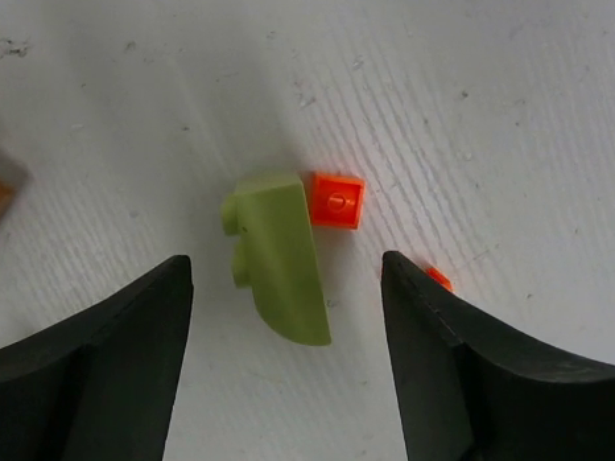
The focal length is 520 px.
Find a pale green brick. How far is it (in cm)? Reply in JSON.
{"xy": [276, 260], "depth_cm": 14.2}
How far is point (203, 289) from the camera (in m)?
0.174
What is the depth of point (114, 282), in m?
0.170
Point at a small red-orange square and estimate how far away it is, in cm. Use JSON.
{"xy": [337, 200], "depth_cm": 16.6}
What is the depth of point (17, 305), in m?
0.169
